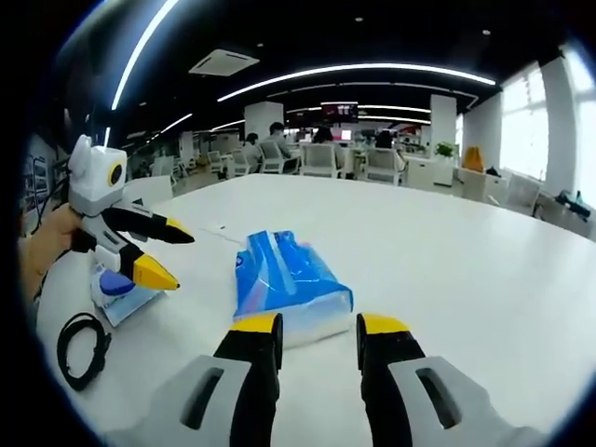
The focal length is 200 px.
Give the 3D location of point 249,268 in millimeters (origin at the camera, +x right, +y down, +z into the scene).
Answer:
(-71, 44, 192)

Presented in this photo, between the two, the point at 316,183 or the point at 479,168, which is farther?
the point at 479,168

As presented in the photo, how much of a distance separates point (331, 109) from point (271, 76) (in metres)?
1.864

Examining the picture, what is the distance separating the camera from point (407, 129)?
15.804 feet

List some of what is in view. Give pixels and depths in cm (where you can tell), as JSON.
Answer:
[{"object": "coiled black cable", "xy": [82, 346]}, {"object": "small blue-and-white packet", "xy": [116, 290]}, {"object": "tissue pack", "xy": [283, 280], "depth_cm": 15.1}]

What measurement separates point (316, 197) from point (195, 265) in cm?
41.2

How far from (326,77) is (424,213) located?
4.820 metres

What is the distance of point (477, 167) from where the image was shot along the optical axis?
2.286 meters

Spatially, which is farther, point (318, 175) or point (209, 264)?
point (318, 175)

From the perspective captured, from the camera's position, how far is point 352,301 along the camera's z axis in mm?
160

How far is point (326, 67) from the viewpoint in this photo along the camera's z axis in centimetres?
316.6

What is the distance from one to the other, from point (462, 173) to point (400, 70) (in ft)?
8.780

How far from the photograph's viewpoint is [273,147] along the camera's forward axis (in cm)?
290.9

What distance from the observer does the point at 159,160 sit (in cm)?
206.3

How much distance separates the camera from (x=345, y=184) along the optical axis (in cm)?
76.0

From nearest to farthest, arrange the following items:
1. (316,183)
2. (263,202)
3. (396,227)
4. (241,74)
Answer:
(396,227), (263,202), (316,183), (241,74)

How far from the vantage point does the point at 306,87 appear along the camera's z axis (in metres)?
4.212

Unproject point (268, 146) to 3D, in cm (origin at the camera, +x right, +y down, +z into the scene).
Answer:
(-78.4, -128.4, 292.1)
